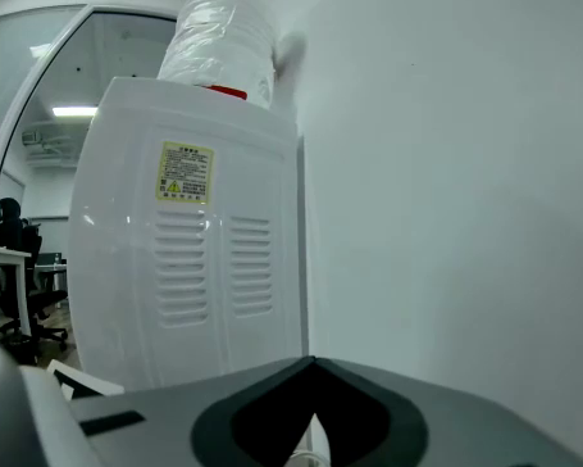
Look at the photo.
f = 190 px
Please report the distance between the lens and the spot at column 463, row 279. 10 centimeters
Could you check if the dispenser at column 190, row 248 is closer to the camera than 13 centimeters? No
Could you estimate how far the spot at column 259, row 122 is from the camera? 27 centimeters
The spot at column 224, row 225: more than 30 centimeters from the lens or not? No
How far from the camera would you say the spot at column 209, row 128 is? 23 centimeters
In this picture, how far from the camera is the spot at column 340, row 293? 21 centimeters
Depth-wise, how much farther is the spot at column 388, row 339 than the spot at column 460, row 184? 4 centimeters
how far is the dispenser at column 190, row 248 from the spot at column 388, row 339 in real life 22 centimeters
